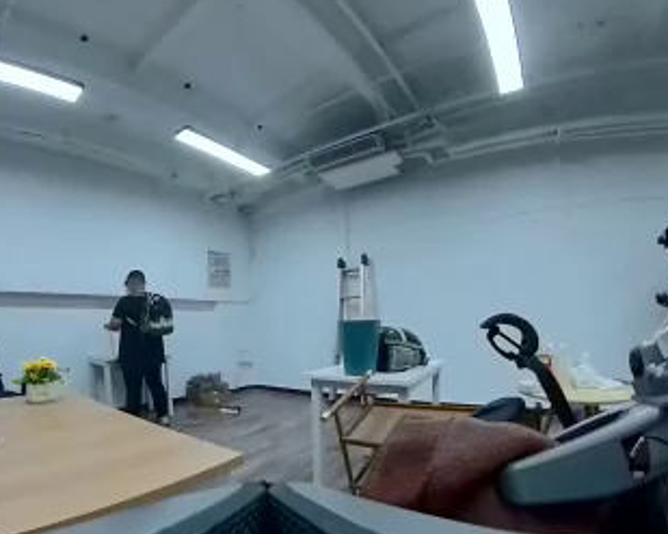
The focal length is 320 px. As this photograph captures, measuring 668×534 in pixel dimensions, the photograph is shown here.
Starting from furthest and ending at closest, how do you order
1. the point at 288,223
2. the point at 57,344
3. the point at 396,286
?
the point at 288,223
the point at 396,286
the point at 57,344

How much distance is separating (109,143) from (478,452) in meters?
3.992

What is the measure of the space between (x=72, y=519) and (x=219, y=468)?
0.972 ft

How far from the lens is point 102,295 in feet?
9.981

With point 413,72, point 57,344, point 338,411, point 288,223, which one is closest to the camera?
point 338,411

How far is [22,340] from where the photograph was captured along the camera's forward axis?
223.6 centimetres

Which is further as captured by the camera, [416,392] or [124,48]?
[416,392]

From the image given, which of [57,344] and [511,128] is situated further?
[511,128]

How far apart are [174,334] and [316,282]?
6.835 feet

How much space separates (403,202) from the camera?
4172 mm

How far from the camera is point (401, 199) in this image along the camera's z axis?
13.752ft

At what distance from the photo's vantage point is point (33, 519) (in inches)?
9.41

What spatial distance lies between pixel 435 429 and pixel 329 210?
4.531 m

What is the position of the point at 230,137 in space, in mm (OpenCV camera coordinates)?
(-1132, -1524, 3581)

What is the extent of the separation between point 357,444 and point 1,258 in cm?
348.5

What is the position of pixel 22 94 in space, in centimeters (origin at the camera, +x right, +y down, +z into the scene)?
(-266.5, -175.3, 203.6)

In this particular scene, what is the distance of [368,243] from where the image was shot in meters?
4.309

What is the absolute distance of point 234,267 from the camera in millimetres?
4946

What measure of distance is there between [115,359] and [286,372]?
255.3cm

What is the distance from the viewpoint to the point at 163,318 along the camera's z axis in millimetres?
2758

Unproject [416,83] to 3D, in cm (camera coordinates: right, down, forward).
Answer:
(92.0, -197.1, 343.2)

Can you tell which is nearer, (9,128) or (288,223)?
(9,128)

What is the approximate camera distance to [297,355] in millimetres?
4575
